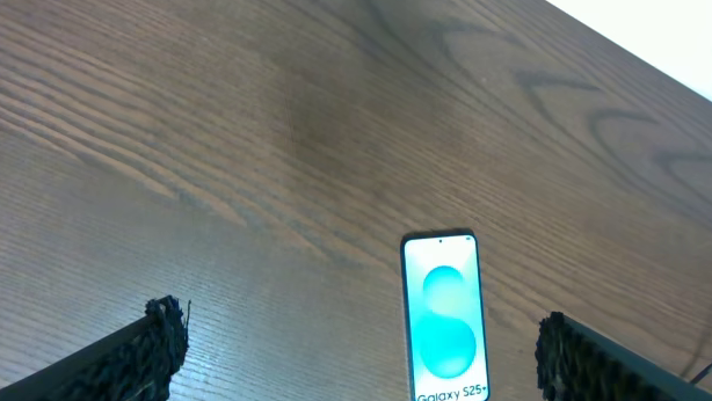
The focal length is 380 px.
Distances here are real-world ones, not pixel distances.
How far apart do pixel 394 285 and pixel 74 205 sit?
0.883 feet

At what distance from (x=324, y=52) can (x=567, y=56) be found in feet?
0.909

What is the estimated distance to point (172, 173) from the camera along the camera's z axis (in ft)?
1.017

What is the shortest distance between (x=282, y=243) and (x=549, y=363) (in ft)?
0.847

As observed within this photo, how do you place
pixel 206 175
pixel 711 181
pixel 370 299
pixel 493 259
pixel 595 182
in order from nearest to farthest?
pixel 206 175
pixel 370 299
pixel 493 259
pixel 595 182
pixel 711 181

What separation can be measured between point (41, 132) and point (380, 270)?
0.295m

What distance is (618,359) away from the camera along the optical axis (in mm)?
70

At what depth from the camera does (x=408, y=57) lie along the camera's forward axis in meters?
0.370

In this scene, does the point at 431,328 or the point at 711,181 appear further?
the point at 711,181

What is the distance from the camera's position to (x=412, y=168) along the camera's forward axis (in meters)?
0.360

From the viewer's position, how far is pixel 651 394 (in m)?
0.061

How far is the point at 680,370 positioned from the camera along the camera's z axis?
412 millimetres

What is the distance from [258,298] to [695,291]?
492 millimetres

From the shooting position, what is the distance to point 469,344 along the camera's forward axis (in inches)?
13.58

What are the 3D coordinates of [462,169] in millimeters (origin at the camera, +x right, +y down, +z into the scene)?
(105, -30, 372)

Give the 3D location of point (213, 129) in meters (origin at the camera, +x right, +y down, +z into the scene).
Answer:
(-0.121, -0.061, 0.322)

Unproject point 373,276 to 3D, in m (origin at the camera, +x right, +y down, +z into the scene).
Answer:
(0.016, 0.069, 0.341)

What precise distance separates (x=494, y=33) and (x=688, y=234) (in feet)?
1.088

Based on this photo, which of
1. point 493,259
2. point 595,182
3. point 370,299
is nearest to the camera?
point 370,299

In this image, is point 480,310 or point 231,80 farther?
point 480,310

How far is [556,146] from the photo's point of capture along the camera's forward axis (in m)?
0.402

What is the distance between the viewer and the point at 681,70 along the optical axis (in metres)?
0.432

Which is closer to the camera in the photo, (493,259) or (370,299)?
(370,299)
